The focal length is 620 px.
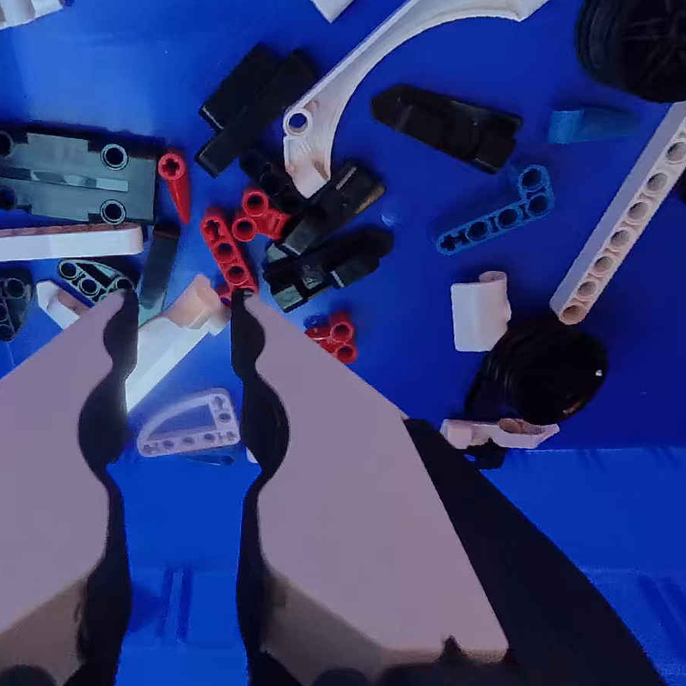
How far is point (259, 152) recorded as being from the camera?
0.553 ft

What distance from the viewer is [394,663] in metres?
0.066

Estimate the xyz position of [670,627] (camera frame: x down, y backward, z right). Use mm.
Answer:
(76, -191, 81)

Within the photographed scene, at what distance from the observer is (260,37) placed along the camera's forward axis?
0.159m

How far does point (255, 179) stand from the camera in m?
0.171

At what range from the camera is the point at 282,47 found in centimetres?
16.2

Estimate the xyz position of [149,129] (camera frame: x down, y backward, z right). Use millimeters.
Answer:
(-60, -166, -56)

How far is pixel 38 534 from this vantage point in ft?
0.223

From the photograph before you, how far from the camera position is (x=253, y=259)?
191 mm

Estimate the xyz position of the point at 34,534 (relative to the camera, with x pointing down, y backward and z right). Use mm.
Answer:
(24, -68, -38)

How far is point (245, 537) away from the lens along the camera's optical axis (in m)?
0.075

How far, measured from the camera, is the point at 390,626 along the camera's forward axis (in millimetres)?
69
